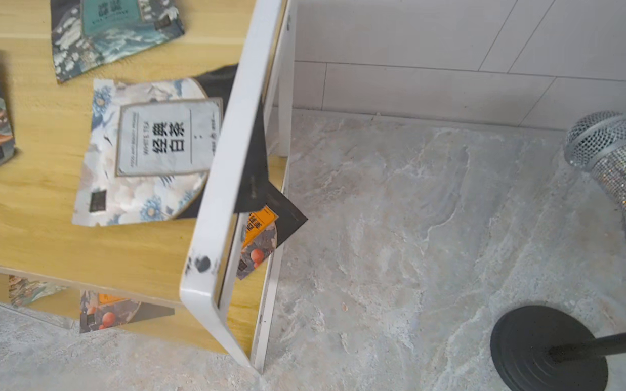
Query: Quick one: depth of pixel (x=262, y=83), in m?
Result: 0.148
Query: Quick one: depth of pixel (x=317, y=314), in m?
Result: 0.452
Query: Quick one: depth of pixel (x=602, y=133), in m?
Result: 0.358
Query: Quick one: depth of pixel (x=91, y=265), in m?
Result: 0.130
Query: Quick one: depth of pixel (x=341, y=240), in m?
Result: 0.504
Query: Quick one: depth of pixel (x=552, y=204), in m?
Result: 0.547
